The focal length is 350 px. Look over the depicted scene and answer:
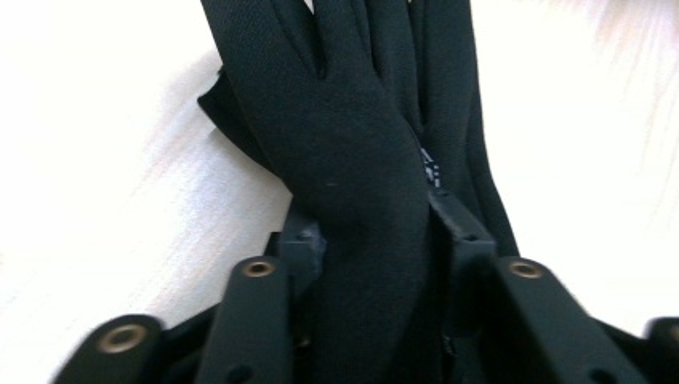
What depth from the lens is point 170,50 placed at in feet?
0.420

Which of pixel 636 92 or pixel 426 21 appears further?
pixel 636 92

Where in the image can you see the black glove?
(359, 160)

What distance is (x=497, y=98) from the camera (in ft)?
0.484

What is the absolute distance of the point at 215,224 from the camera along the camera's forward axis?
111mm

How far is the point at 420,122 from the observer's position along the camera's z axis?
113 mm

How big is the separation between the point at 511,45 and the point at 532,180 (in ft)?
0.221

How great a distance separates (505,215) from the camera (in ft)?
0.386

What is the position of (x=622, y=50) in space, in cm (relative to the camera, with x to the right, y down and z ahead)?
(14.0, -7.0, 17.1)

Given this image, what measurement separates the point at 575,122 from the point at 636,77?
0.050m

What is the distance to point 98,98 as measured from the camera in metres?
0.117

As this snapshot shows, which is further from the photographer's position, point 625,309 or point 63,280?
point 625,309

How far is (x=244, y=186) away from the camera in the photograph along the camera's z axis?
0.381 feet

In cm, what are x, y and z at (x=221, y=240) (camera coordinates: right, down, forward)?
(-3.7, 1.5, 10.9)

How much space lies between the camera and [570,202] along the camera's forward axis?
0.136 metres

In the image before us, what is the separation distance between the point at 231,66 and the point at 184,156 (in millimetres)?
42

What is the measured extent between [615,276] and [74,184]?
7.47 inches
